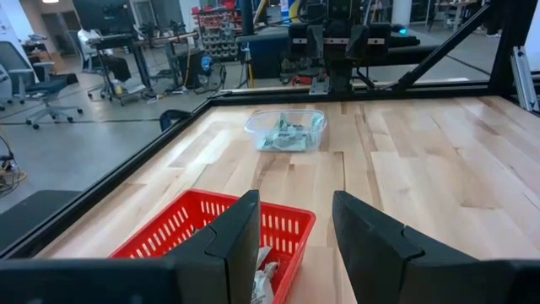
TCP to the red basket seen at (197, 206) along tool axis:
17.9 cm
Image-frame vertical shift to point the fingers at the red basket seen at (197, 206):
down
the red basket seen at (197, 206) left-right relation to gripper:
left
